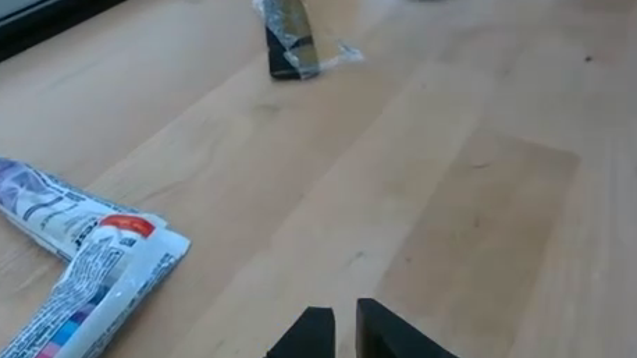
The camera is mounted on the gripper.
how far the slim black stick from gripper fingers
Tell me briefly.
0.233 m.
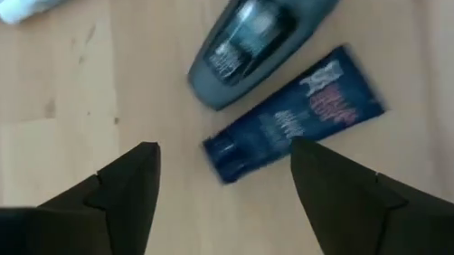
how far the dark blue tube seen at (294, 124) from gripper fingers
Tell me briefly.
0.080 m.
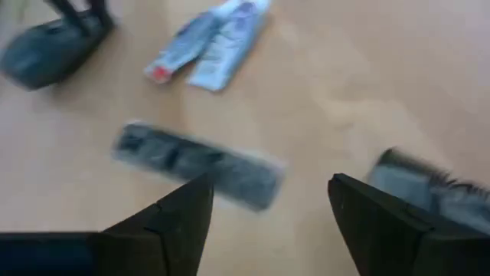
how far the flat dark packet seen at (200, 162) from gripper fingers
Tell me briefly.
0.066 m.
